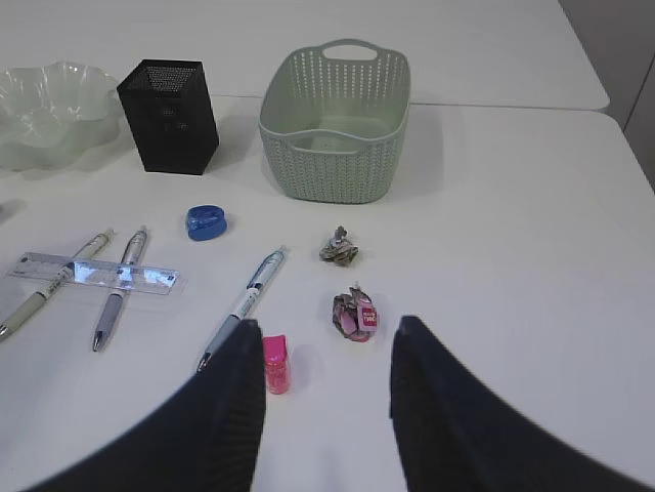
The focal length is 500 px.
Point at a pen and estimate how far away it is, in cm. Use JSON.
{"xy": [115, 302], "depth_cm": 45.0}
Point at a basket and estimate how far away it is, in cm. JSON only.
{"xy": [333, 118], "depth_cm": 68.0}
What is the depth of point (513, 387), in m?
0.386
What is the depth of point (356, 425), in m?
0.368
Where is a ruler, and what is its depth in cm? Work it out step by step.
Position in the image: (35, 265)
Edge pixels: (15, 263), (174, 282)
Span in the image = √((174 − 15)² + (282 − 263)²) = 160 px
Actual span ≈ 16.3 cm
Depth = focal length × actual span ÷ span in the image = 500 × 16.3 ÷ 160 = 50.9 cm
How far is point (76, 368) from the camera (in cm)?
41.2
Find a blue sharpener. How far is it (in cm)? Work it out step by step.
Position in the image: (206, 219)
Edge pixels: (186, 222), (226, 222)
Span in the image = 226 − 186 = 40 px
Actual span ≈ 3.9 cm
Depth = focal length × actual span ÷ span in the image = 500 × 3.9 ÷ 40 = 48.8 cm
